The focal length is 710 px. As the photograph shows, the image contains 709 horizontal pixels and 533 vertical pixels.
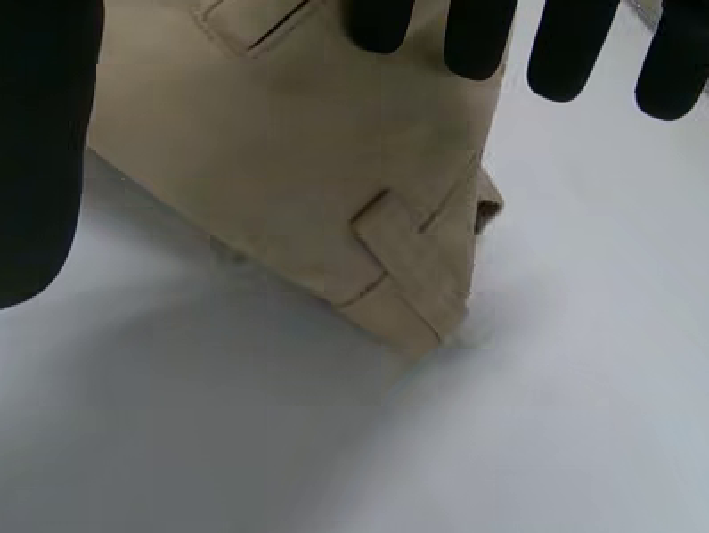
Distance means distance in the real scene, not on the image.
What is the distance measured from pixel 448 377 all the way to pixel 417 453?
3.2 cm

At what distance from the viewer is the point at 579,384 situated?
0.253m

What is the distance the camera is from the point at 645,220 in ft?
1.209

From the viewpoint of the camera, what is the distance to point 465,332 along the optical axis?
23.6cm

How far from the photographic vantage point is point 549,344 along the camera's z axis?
0.256m

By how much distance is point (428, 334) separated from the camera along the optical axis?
0.700 ft

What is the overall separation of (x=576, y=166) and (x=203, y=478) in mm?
267

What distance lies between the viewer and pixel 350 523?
172 mm

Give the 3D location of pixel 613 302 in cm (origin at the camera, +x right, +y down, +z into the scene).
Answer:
(11.1, 1.5, 29.9)

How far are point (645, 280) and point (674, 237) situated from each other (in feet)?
0.209

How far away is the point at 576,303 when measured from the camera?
282 millimetres

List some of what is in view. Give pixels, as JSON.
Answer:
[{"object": "garment", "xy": [293, 139]}]

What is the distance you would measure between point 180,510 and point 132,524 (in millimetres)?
11

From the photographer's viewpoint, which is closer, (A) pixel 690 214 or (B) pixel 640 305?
(B) pixel 640 305

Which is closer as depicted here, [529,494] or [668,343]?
[529,494]

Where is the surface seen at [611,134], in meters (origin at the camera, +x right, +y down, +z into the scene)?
(0.155, -0.079, 0.416)

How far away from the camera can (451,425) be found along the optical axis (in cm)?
20.8

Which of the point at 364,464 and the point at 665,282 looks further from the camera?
the point at 665,282
